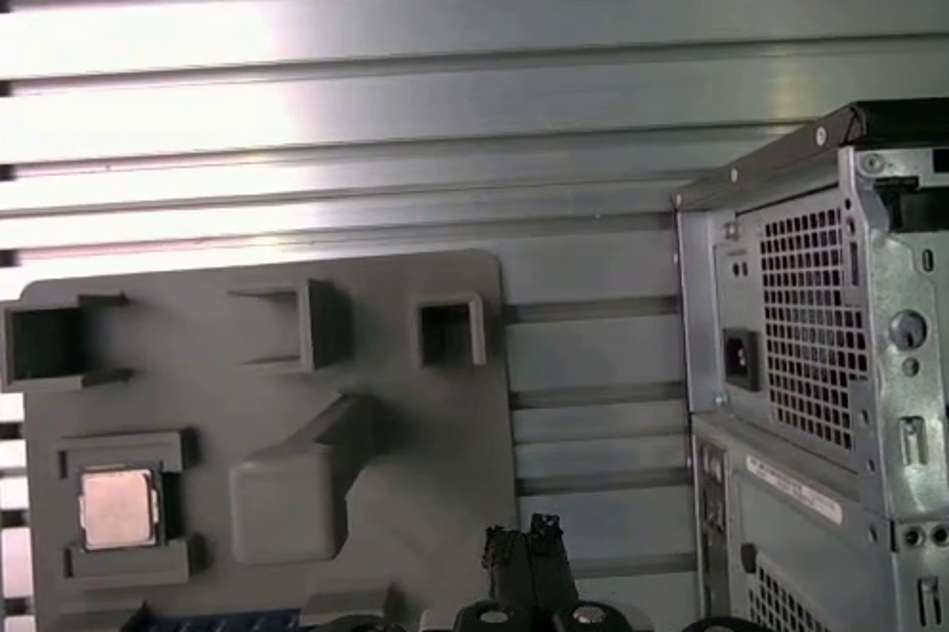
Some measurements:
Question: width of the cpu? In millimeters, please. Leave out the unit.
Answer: 35

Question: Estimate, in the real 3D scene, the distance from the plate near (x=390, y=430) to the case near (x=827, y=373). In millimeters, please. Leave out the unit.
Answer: 190

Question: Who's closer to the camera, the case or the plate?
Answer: case

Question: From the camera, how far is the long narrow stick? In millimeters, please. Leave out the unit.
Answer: 329

